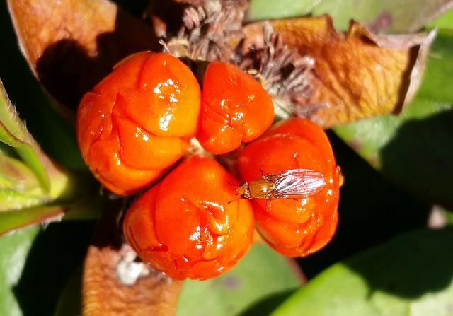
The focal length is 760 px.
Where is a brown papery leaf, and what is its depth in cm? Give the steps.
Position in the image: (350, 68)
Edge pixels: (244, 44), (420, 82)
Size in pixels = sqrt((420 - 244)**2 + (82 - 44)**2) = 180 px
Physical size ~ 1.3 cm
Depth = focal length * physical size / size in pixels = 760 * 1.3 / 180 = 5.5 cm
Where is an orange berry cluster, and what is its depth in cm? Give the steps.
Position in the image: (200, 185)
Edge pixels: (83, 96), (330, 238)
Size in pixels = sqrt((330 - 83)**2 + (238 - 96)**2) = 285 px
Physical size ~ 1.7 cm
Depth = focal length * physical size / size in pixels = 760 * 1.7 / 285 = 4.5 cm
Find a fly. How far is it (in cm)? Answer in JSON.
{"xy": [283, 185], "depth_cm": 4.5}
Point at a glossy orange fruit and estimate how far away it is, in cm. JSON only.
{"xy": [138, 121], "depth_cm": 4.5}
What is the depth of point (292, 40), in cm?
5.5
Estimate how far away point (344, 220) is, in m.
0.07
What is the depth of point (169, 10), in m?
0.05
